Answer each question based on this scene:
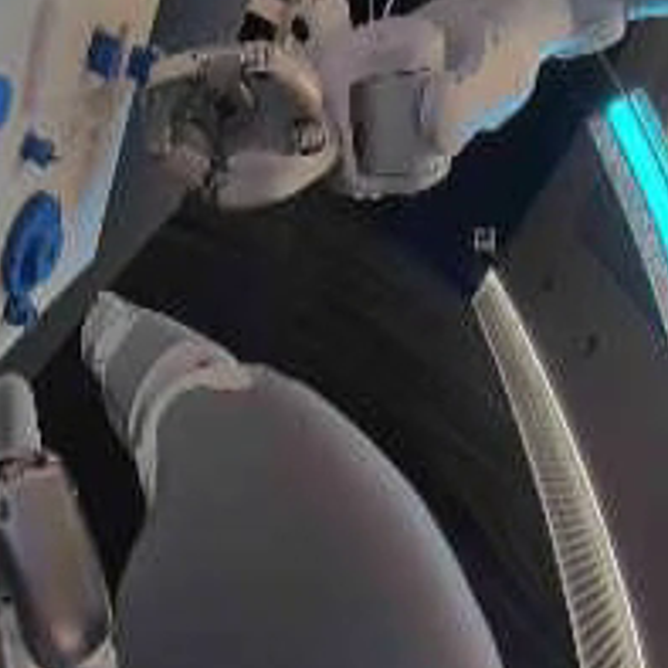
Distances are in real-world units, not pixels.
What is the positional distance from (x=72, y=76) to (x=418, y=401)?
1.784m

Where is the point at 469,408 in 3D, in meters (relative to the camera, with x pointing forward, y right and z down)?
(2.204, 0.650, 0.255)

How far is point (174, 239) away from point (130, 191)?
3.858 feet

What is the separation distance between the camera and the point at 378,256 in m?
2.680

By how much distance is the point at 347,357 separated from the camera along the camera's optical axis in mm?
1774

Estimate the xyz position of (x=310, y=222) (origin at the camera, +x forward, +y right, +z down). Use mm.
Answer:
(2405, -107, -458)

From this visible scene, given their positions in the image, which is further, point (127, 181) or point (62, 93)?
point (127, 181)

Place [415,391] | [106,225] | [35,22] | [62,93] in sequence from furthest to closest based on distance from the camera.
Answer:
[415,391] > [106,225] > [62,93] > [35,22]

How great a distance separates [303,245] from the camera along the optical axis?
2.165 metres

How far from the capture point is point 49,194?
0.255 meters

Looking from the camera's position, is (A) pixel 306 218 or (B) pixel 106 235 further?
(A) pixel 306 218

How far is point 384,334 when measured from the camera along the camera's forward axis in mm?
2103

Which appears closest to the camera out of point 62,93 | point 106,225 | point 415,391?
point 62,93

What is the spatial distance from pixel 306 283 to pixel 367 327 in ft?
0.999

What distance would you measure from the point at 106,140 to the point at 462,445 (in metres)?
1.826

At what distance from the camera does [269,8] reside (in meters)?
1.561

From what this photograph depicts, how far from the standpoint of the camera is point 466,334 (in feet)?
9.240

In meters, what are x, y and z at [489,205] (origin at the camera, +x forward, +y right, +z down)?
(3.220, 1.096, -0.717)

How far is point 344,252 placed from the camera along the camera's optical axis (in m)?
2.411

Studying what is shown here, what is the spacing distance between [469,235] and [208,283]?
222.9 cm

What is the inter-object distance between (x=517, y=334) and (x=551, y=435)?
699 mm

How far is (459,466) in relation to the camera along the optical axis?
1830 mm

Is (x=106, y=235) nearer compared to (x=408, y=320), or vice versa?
(x=106, y=235)
